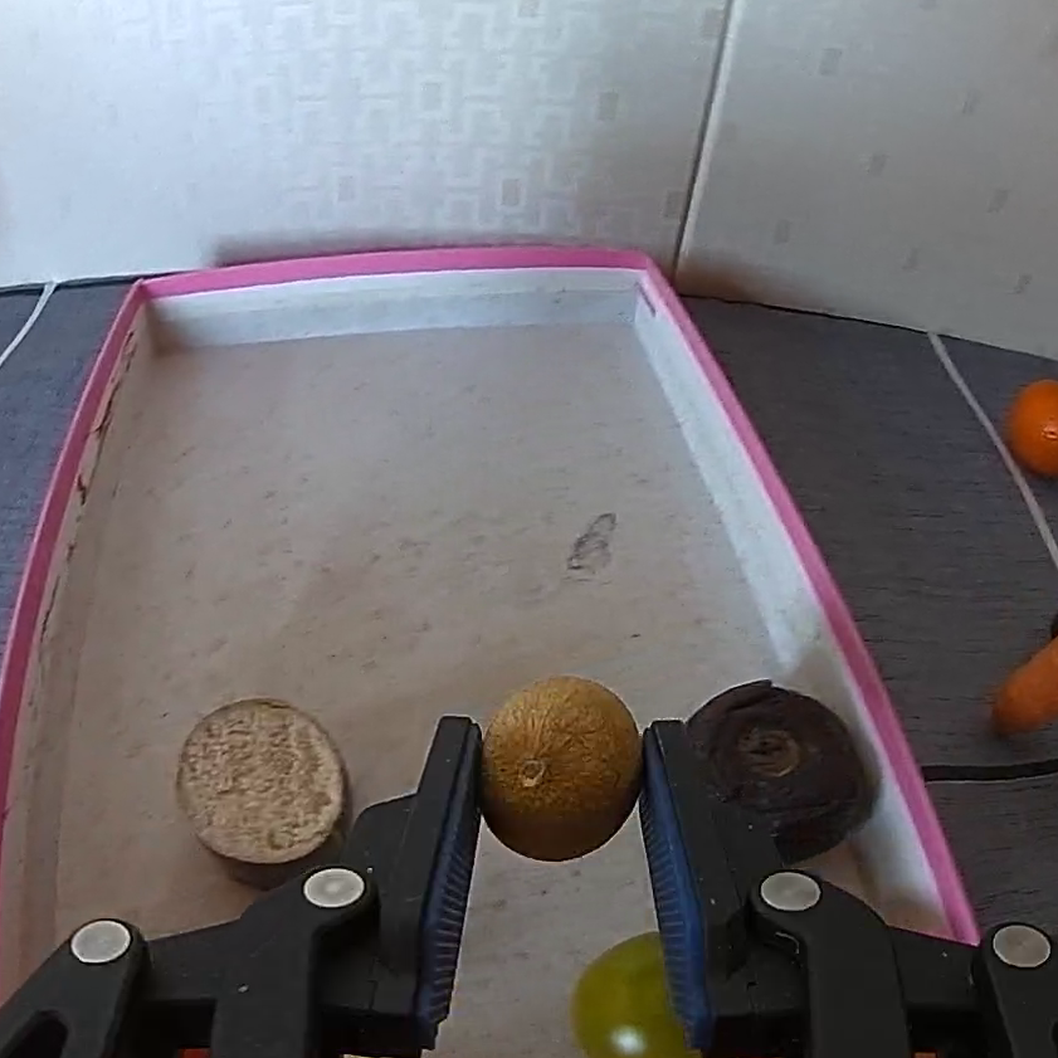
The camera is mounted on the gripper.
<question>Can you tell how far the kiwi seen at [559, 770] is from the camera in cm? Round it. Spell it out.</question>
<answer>Eleven centimetres</answer>
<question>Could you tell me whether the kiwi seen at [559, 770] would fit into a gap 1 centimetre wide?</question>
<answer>No</answer>
